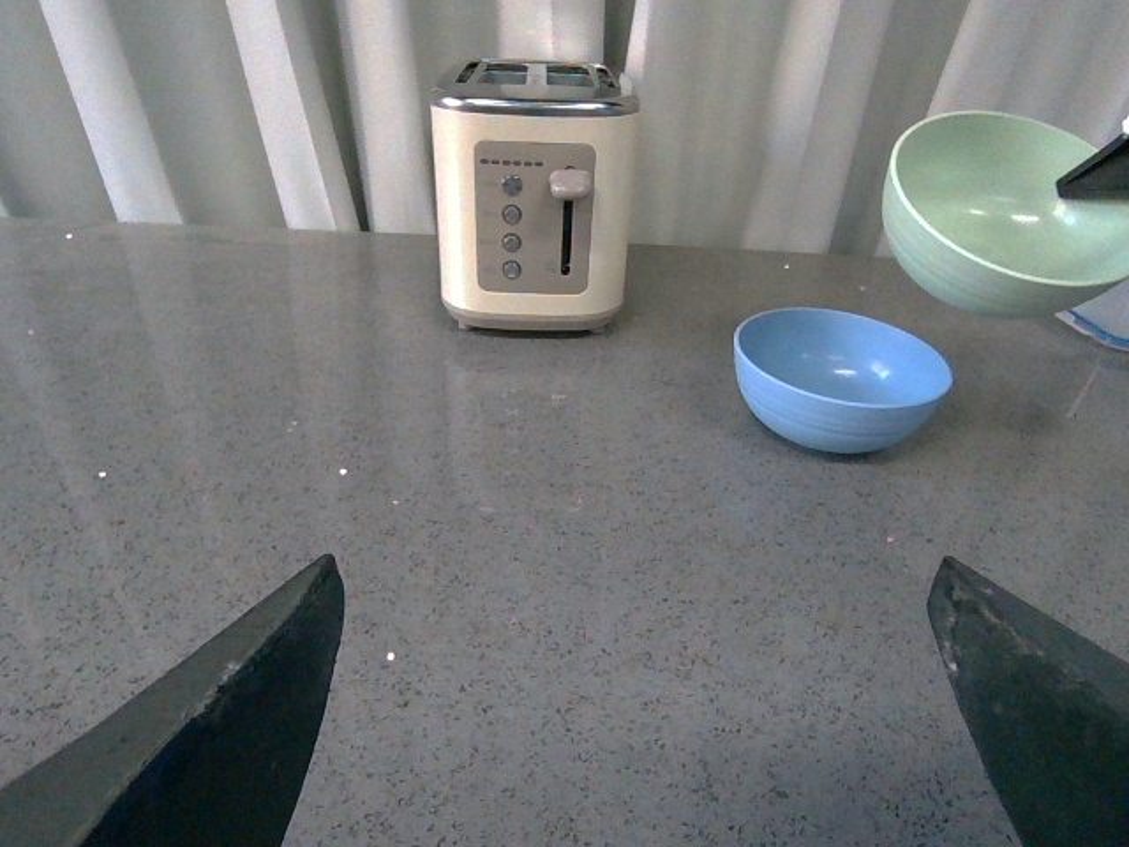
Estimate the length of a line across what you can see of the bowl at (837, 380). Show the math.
Physical size ~ 11.8 cm
Opposite edges: (736, 363), (939, 400)
Apparent size = sqrt((939 - 736)**2 + (400 - 363)**2) = 206 px
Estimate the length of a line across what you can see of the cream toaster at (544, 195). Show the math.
Physical size ~ 14.3 cm
Opposite edges: (436, 191), (630, 199)
Apparent size = sqrt((630 - 436)**2 + (199 - 191)**2) = 194 px
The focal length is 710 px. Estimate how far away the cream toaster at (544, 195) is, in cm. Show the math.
Depth = focal length * physical size / apparent size = 710 * 14.3 / 194 = 52.3 cm
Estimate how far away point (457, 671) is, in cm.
30.2
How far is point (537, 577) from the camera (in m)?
0.350
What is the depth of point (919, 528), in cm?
39.5
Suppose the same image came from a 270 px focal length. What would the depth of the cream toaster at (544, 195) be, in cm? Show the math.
Depth = focal length * physical size / apparent size = 270 * 14.3 / 194 = 19.9 cm
